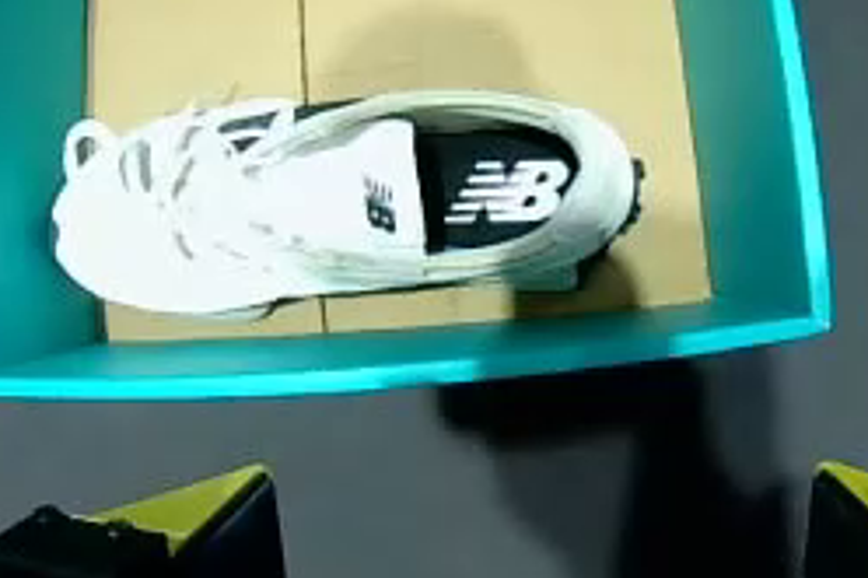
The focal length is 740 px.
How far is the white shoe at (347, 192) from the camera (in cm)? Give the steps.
Actual size ≈ 8.3 cm
Opposite edges: (339, 105), (358, 297)
Size in the image = √((358 - 339)² + (297 - 105)²) = 193 px
Distance from the camera = focal length × actual size / size in the image = 740 × 8.3 / 193 = 31.8 cm
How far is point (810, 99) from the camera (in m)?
0.42
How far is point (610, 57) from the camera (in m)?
0.41
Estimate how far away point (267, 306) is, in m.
0.35
